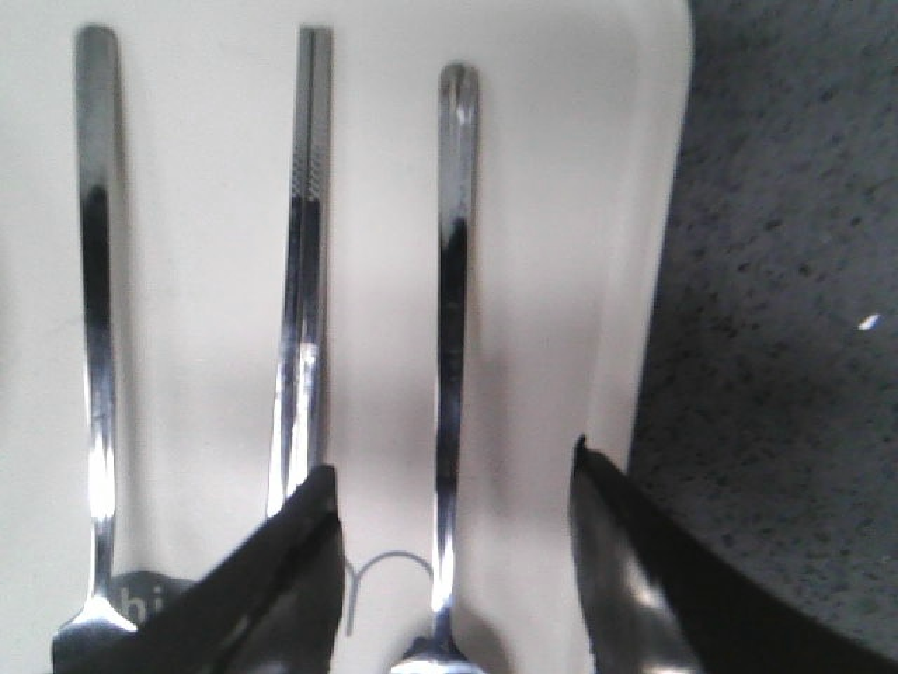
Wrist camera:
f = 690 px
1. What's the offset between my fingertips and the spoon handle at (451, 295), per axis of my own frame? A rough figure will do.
Travel 0 inches left, 1 inch up and 3 inches forward.
